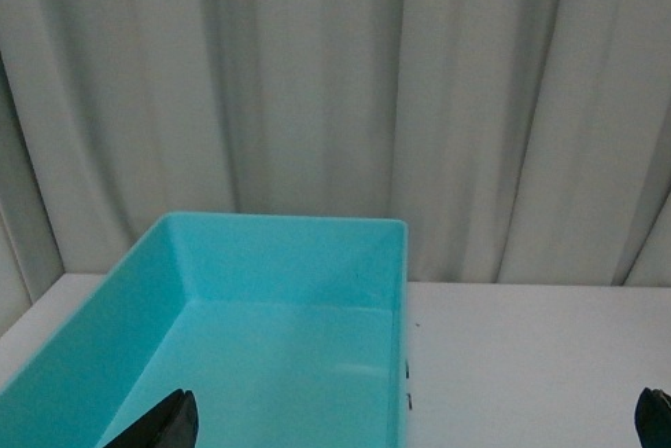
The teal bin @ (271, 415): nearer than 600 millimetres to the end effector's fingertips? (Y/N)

Y

